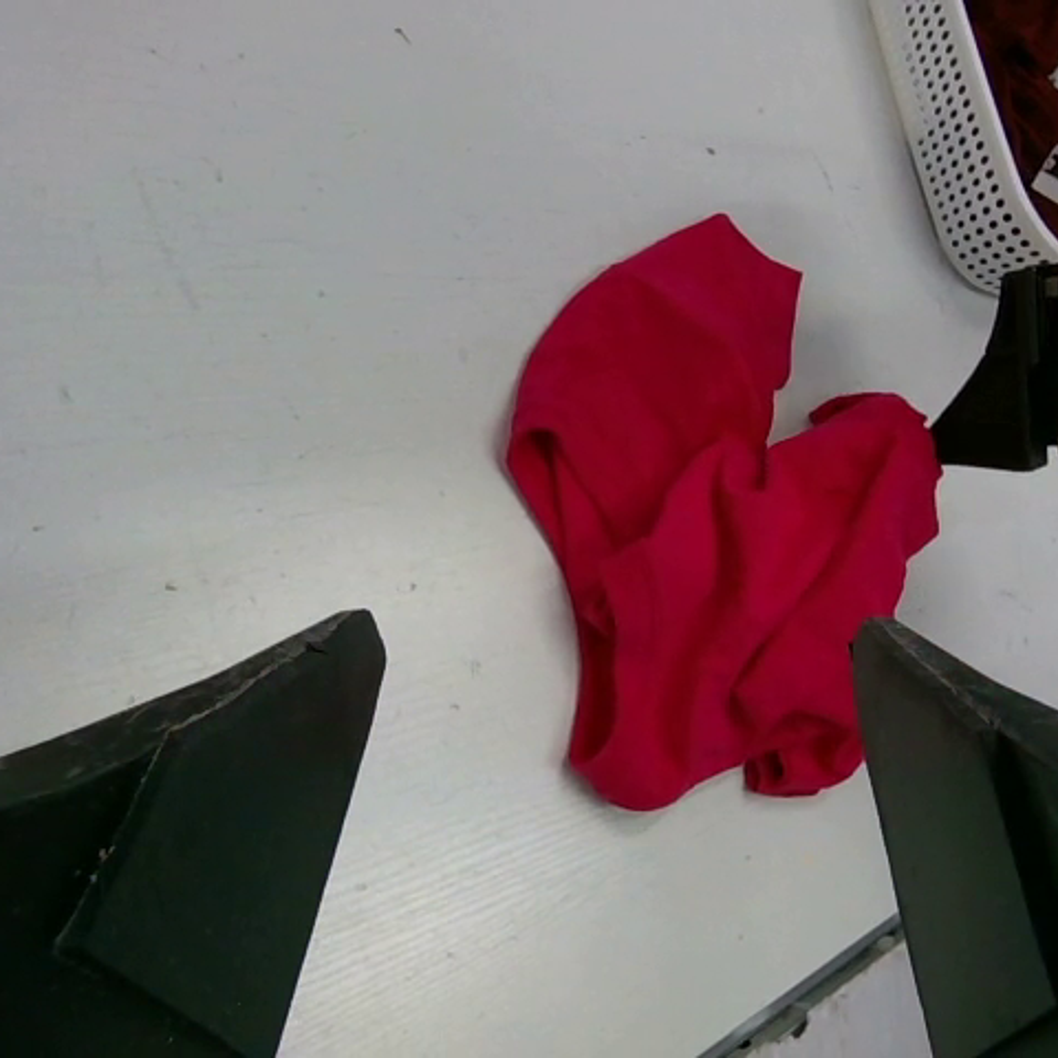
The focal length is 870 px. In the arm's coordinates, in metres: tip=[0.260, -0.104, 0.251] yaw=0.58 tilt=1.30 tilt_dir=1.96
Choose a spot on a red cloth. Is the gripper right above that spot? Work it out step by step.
Red cloth: pixel (726, 563)
Spot straight below the gripper: (285, 756)
Gap right in the image ≈ 0.181 m
Gap up in the image ≈ 0.100 m
Image right, in the arm's axes = (cos(yaw), sin(yaw)) = (cos(0.58), sin(0.58)) = (0.836, 0.548)
Image up, in the arm's axes = (-sin(yaw), cos(yaw)) = (-0.548, 0.836)
Move = gap right × image right + gap up × image up = 0.181 × (0.836, 0.548) + 0.100 × (-0.548, 0.836) = (0.097, 0.183) m
Target = tip + move = (0.260, -0.104) + (0.097, 0.183) = (0.357, 0.079) m
Length of the move = √(0.097² + 0.183²) = 0.207 m
Lined up (within 0.02 m)? 0.207 ≥ 0.02, so no
